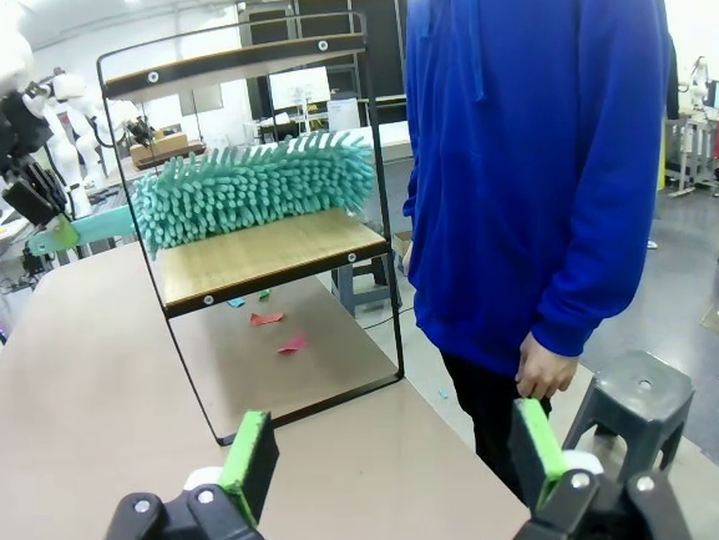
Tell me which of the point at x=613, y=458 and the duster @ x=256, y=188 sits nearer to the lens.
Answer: The duster @ x=256, y=188.
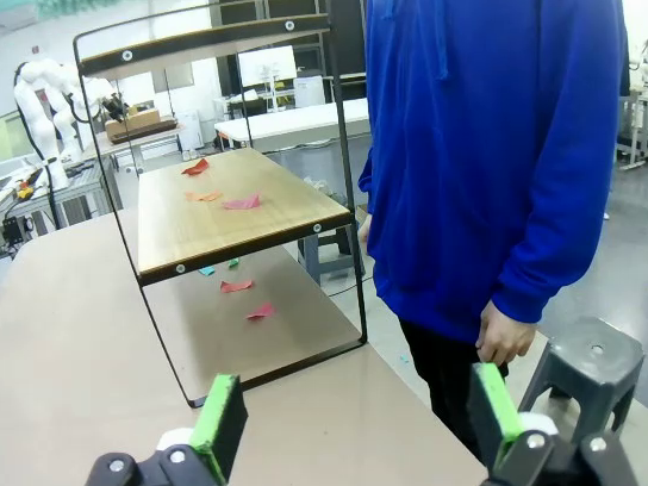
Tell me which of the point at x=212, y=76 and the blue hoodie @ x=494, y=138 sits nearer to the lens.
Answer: The blue hoodie @ x=494, y=138.
